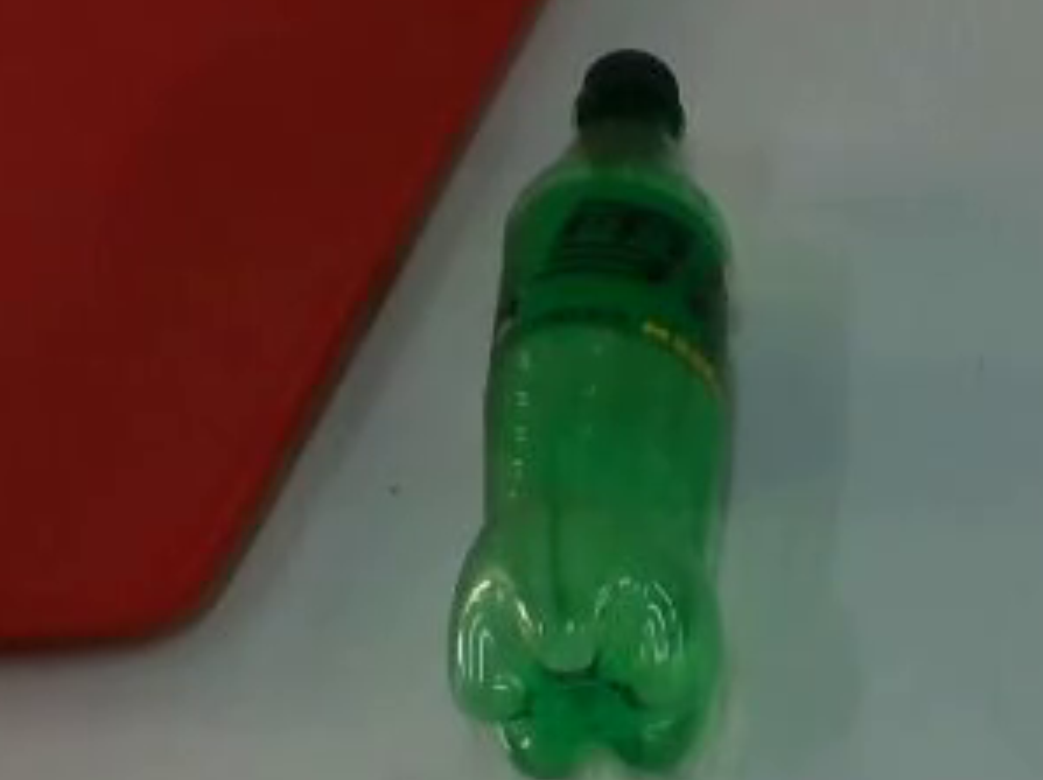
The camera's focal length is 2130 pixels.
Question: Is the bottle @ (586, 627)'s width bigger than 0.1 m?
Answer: No

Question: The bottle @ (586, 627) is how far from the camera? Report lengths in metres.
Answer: 0.460 m

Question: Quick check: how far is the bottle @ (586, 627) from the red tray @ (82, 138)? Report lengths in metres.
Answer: 0.322 m

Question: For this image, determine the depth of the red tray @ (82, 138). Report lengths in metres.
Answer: 0.674 m

